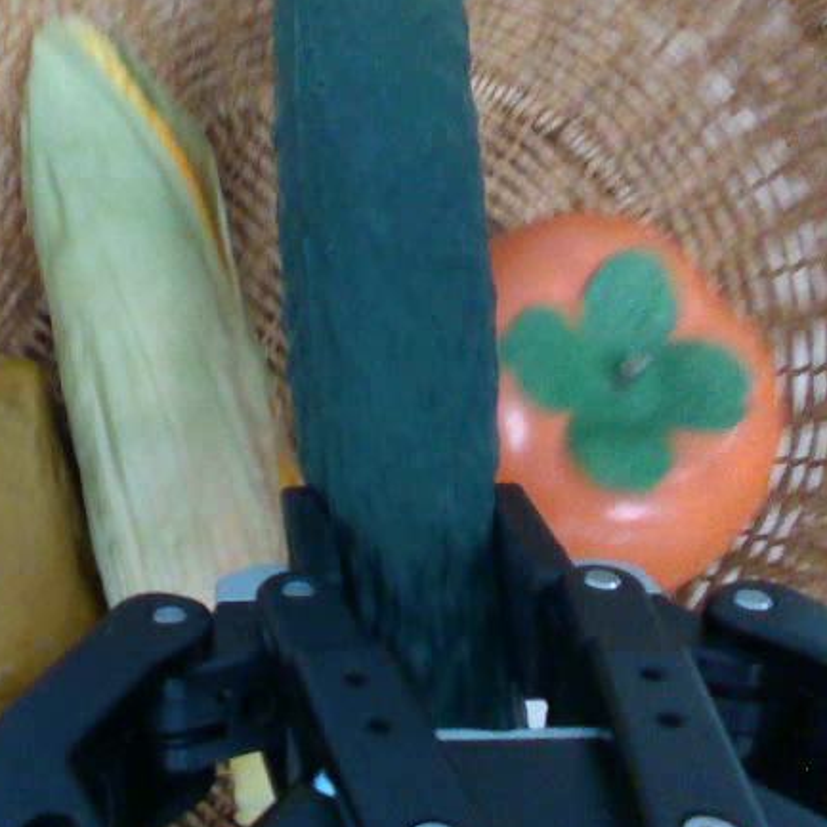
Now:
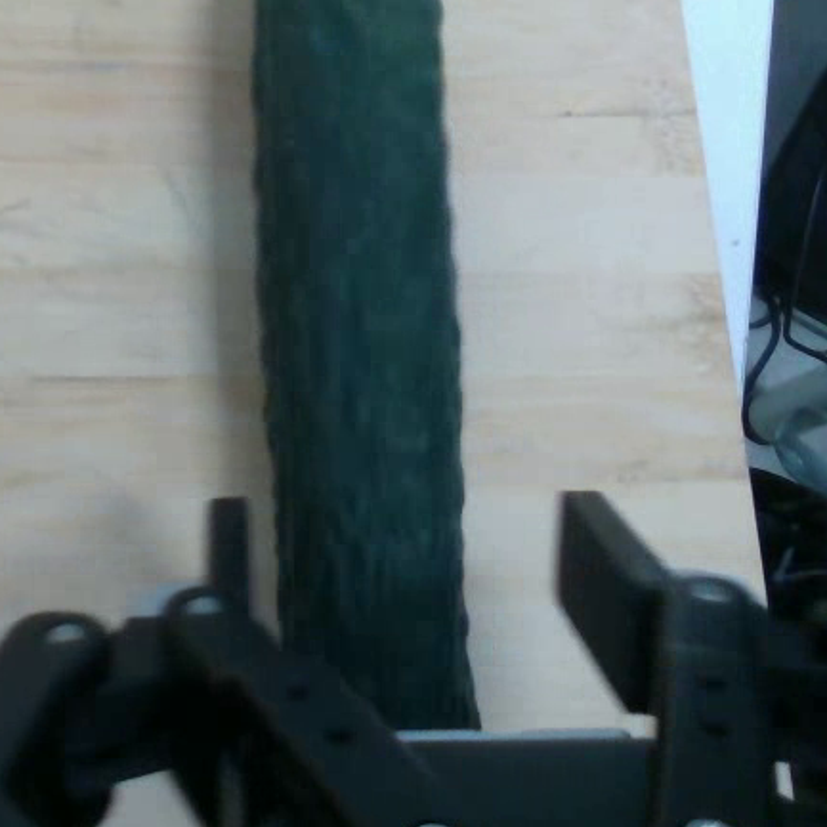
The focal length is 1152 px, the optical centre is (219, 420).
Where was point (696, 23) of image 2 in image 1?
out of view
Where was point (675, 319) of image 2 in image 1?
out of view
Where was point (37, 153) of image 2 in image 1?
out of view
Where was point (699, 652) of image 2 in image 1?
on the gripper
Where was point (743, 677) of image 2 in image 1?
on the gripper
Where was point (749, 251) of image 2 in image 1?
out of view
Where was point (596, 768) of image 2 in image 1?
on the gripper
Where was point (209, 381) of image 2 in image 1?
out of view
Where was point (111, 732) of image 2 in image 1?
moved
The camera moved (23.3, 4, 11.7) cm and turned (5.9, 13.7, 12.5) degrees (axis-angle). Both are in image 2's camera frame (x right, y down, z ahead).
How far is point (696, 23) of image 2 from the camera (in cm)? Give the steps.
Same point in image 1: out of view, so can't triangulate
Estimated depth ≈ 29.9 cm
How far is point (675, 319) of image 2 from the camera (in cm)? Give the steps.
Same point in image 1: out of view, so can't triangulate
Estimated depth ≈ 26.4 cm
